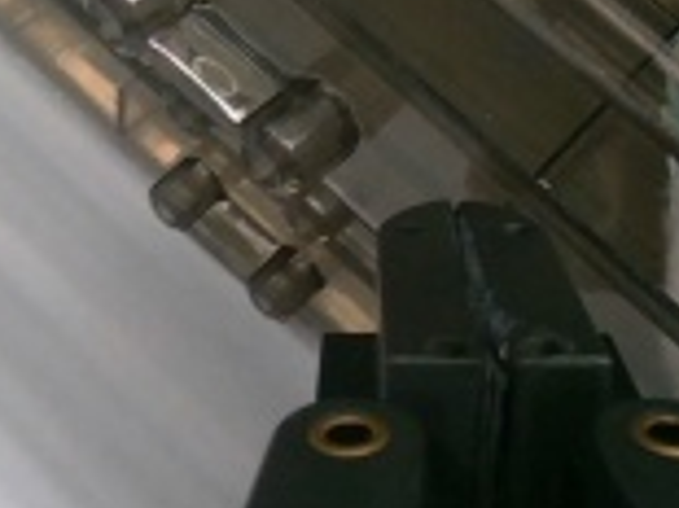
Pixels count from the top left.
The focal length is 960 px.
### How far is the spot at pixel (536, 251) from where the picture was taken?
9.1 centimetres

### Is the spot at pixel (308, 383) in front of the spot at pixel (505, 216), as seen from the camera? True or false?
false

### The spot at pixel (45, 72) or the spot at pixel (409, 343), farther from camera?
the spot at pixel (45, 72)

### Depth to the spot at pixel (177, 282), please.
19.1 centimetres

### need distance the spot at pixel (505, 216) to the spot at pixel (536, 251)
1.1 centimetres

